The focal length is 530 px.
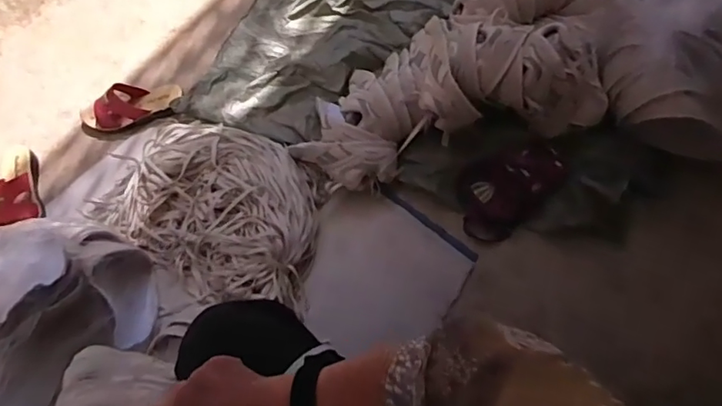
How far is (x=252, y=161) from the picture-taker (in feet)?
3.37

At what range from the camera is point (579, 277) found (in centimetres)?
97.9

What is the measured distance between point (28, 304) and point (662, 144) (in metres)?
1.16

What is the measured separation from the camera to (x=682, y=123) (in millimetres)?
1050

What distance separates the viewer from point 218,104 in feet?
3.76

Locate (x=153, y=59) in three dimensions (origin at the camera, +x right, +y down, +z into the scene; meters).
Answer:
(-0.497, -0.344, 1.278)

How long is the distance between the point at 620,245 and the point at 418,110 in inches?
17.60

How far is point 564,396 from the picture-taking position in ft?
0.94

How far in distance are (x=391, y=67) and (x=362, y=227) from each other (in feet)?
1.11

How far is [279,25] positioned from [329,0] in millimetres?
135

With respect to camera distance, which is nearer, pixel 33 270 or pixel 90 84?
pixel 33 270

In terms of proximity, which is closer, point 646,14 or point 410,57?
point 646,14

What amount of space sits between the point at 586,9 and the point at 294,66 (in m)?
0.65

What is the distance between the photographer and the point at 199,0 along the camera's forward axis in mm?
1351

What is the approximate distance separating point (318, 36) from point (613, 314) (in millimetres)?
858

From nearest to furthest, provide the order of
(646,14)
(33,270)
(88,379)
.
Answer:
(88,379)
(33,270)
(646,14)

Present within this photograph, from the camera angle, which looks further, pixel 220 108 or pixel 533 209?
pixel 220 108

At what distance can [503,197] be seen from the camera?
1.05m

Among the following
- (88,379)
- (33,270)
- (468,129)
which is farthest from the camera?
(468,129)

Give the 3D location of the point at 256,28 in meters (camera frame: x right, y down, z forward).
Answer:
(-0.252, -0.423, 1.288)

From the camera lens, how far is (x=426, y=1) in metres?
1.28

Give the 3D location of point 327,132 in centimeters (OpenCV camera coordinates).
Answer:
(-6.4, -13.4, 101.8)

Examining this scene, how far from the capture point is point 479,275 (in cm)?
100.8
